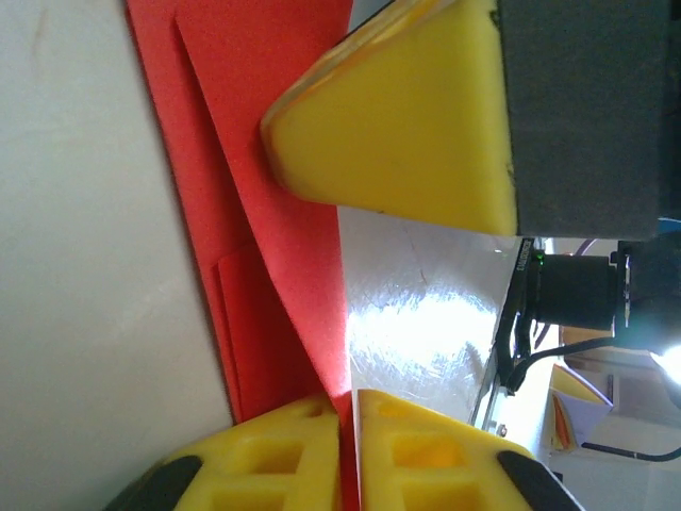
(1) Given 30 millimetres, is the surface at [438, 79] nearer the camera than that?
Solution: no
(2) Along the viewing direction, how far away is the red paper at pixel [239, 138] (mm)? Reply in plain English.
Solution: The red paper at pixel [239, 138] is at a depth of 73 millimetres.
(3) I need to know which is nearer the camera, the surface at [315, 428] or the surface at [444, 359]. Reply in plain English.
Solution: The nearer to the camera, of the surface at [315, 428] and the surface at [444, 359], is the surface at [315, 428].
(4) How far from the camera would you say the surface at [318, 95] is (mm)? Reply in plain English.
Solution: From where the picture was taken, the surface at [318, 95] is about 64 millimetres away.
